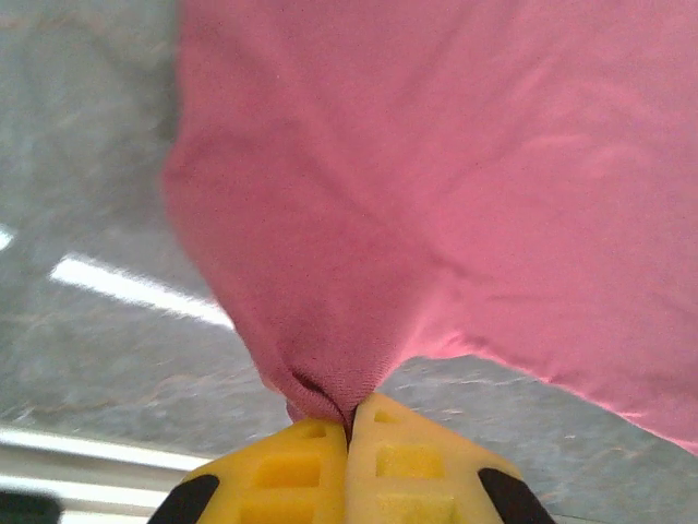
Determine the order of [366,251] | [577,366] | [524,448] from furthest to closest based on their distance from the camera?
[524,448] → [577,366] → [366,251]

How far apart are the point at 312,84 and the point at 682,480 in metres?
0.559

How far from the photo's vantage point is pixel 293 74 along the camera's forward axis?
18.4cm

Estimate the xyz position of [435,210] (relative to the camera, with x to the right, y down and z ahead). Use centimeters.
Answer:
(5.0, -2.9, 23.3)

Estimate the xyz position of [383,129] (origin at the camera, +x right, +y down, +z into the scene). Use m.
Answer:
(0.019, -0.064, 0.207)

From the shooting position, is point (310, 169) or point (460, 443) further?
point (310, 169)

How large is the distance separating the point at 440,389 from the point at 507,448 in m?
0.100

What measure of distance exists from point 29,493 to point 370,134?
0.242 meters

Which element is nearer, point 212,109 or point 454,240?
point 212,109

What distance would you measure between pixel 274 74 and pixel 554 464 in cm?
37.4

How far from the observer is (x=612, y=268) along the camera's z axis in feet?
0.935

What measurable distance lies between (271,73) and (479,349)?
0.661 ft

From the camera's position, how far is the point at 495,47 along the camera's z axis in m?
0.210

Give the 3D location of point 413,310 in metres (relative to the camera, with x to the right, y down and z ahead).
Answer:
(0.039, 0.026, 0.237)

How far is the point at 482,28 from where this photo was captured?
0.205 m

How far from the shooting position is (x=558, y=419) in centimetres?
34.2

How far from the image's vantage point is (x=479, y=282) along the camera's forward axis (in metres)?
0.255

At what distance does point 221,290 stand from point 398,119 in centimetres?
11.8

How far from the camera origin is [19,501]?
0.208 m

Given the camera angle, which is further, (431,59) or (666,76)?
(666,76)

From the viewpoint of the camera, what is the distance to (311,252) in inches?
8.17

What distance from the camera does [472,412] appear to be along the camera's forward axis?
302 millimetres

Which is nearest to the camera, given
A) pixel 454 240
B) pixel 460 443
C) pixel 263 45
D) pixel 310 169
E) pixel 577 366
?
pixel 460 443
